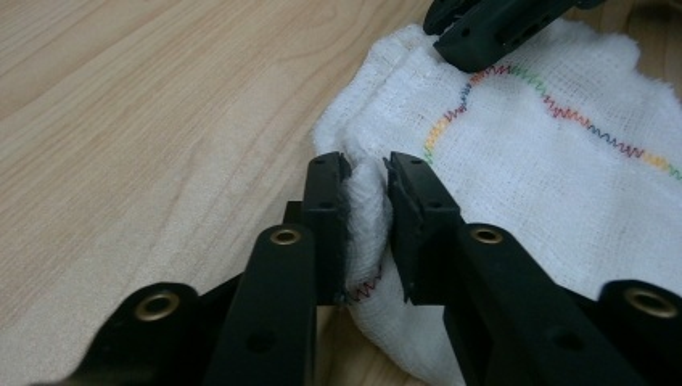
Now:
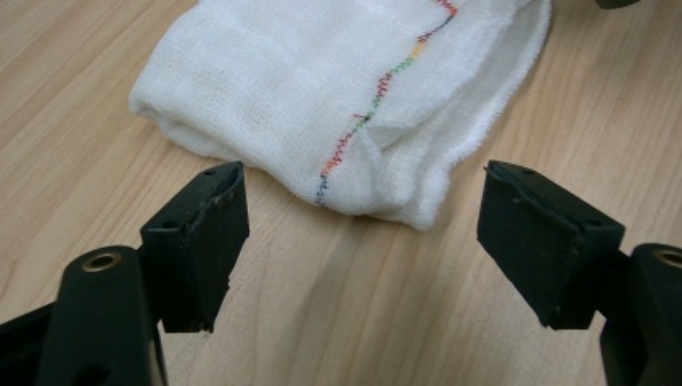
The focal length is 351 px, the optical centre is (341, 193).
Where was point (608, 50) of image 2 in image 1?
out of view
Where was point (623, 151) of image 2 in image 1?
out of view
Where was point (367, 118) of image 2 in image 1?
moved
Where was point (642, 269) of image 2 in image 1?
on the gripper
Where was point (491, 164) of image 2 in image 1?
on the gripper
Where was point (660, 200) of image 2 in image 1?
out of view
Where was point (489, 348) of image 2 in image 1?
out of view
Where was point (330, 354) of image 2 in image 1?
out of view
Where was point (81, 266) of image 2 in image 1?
on the gripper
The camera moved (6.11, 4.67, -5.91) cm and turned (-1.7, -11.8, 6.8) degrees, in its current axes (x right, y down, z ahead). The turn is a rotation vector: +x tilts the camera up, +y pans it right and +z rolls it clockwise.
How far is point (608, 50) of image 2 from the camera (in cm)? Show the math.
In image 1: out of view, so can't triangulate
Depth by eye ~ 15.8 cm
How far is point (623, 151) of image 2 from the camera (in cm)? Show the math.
In image 1: out of view, so can't triangulate
Depth by eye ~ 13.9 cm
